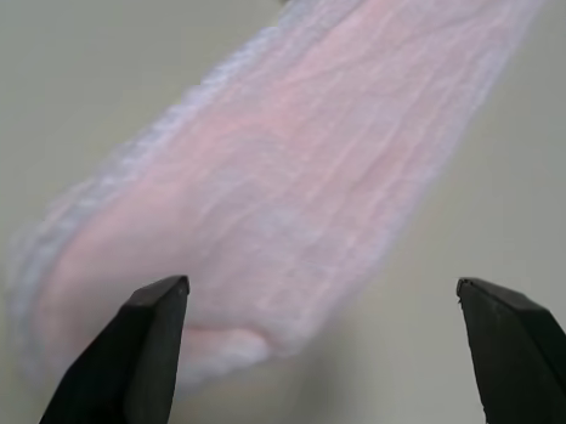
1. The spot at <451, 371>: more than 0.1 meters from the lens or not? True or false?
true
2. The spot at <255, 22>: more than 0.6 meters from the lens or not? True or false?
false
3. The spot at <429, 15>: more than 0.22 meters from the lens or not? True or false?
true
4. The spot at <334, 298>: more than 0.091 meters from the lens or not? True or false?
true
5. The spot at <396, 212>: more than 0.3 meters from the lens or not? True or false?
false
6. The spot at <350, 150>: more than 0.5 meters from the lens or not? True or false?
false
